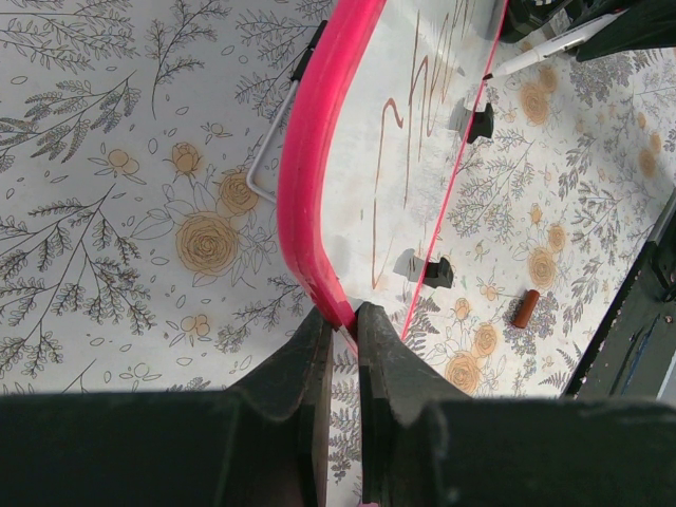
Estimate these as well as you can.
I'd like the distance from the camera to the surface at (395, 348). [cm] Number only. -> 9.9
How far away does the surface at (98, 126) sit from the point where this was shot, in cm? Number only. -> 27.0
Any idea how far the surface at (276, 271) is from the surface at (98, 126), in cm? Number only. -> 13.7
